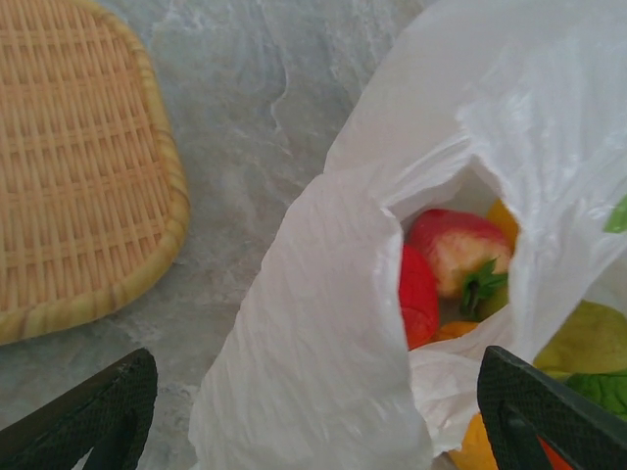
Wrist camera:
At what distance from the camera does the point at (20, 369) appear?
15.9 cm.

At what distance from the camera does the point at (543, 357) appear?
21.7 cm.

Estimate the camera's range to the point at (108, 444).
8.1 cm.

Compare the depth of the point at (59, 147) and the point at (214, 182). Which is farther?
The point at (214, 182).

Of the point at (561, 446) and the point at (217, 285), is the latter farther from the camera?
Yep.

Estimate how far the point at (543, 357) lies from the point at (108, 444) in the physical scene.
22.4 cm.

